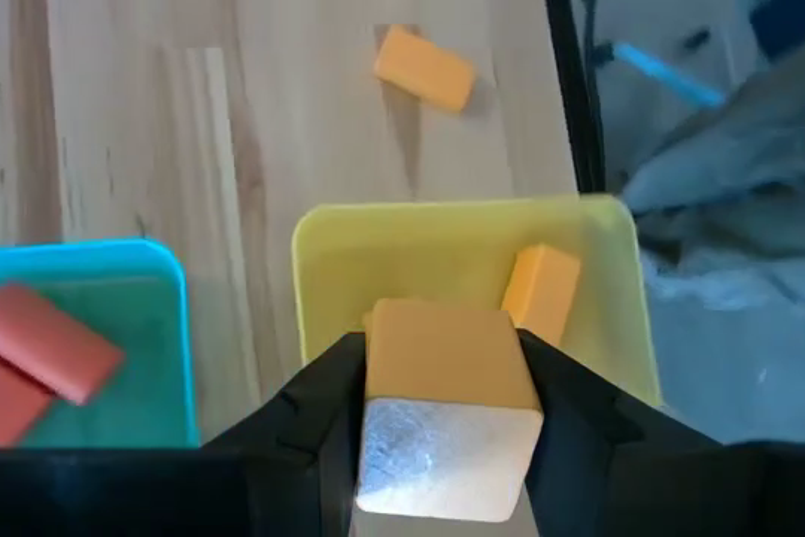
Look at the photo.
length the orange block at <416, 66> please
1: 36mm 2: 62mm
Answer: 2
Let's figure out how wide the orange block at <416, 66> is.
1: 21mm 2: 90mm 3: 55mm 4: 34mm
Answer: 4
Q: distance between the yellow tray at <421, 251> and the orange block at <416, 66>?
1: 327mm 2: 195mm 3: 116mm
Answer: 3
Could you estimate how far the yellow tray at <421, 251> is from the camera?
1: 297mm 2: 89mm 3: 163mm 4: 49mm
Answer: 1
